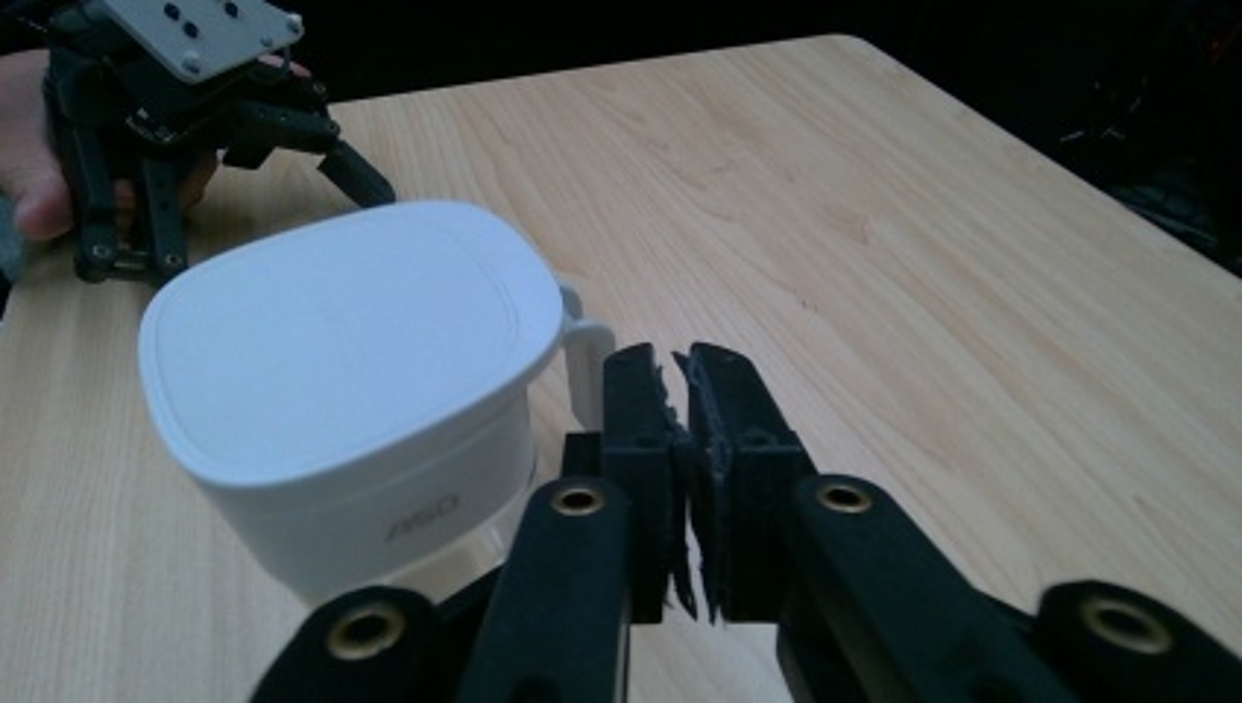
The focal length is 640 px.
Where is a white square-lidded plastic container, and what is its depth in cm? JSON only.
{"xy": [347, 344], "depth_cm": 14.1}
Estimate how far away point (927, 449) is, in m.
0.27
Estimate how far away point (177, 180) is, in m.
0.27
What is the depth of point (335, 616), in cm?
5.7
